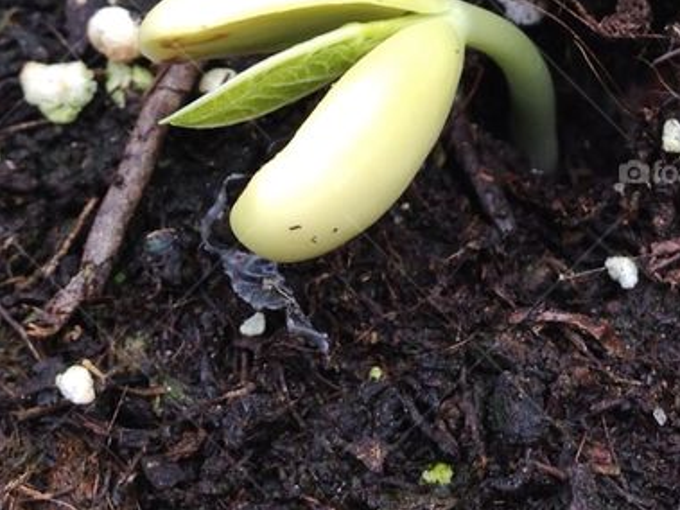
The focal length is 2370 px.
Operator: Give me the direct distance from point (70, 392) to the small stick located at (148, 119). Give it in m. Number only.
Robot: 0.027
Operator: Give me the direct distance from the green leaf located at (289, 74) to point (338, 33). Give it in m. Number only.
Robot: 0.006
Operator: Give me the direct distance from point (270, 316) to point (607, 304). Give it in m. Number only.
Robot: 0.031
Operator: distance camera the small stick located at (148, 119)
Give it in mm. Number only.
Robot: 228
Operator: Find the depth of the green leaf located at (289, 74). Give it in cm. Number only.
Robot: 20.4
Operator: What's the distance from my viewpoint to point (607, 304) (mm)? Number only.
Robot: 219
